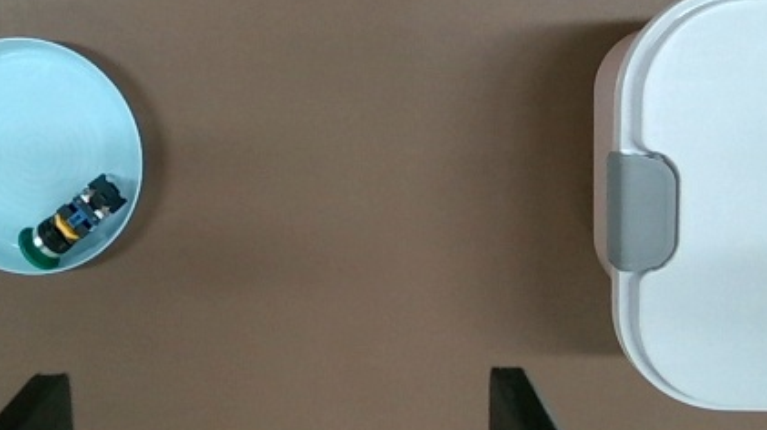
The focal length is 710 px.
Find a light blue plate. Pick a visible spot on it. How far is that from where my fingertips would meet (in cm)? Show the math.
Where the fingertips would meet: pixel (285, 382), depth ≈ 16.4 cm
Light blue plate: pixel (19, 124), depth ≈ 55.6 cm
Ahead = object depth - fingertip depth = 55.6 - 16.4 = 39.2 cm
Right of the fingertips ≈ -23.5 cm
Down from the fingertips ≈ -5.5 cm
Straight-line distance = √(ahead² + right² + down²) = √(39.2² + (-23.5)² + (-5.5)²) = 46.0 cm
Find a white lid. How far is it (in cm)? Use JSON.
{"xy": [764, 90], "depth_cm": 36.5}
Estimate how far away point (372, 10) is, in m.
0.53
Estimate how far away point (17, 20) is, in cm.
54.9
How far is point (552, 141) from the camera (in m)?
0.53
